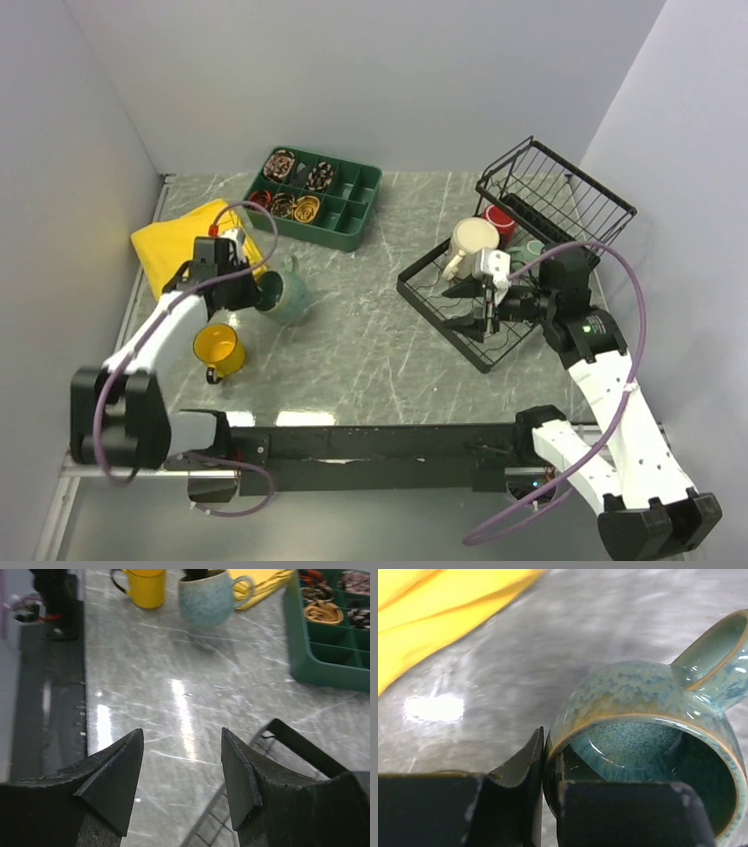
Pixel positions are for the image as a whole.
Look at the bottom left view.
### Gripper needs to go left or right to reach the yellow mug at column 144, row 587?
Left.

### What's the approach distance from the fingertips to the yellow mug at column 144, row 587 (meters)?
0.424 m.

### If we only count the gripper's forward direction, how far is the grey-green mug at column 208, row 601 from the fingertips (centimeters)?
31.7 cm.

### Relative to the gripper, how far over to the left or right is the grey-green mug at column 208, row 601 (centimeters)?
Right by 3.5 cm.

